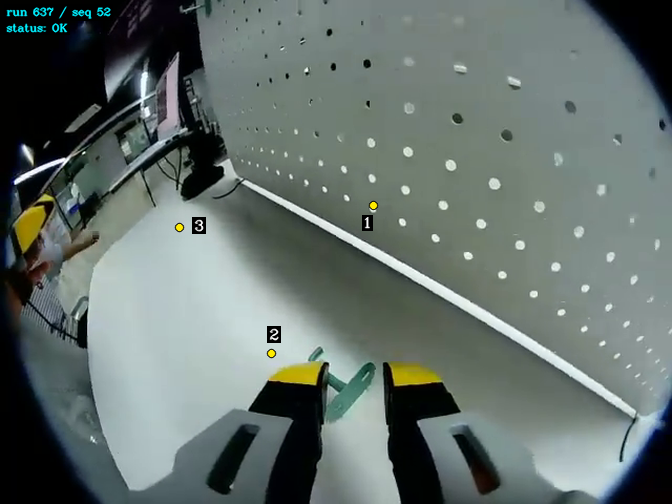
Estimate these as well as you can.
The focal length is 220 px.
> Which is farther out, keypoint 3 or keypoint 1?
keypoint 3
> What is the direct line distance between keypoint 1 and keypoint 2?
13.0 cm
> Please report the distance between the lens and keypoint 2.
14.2 cm
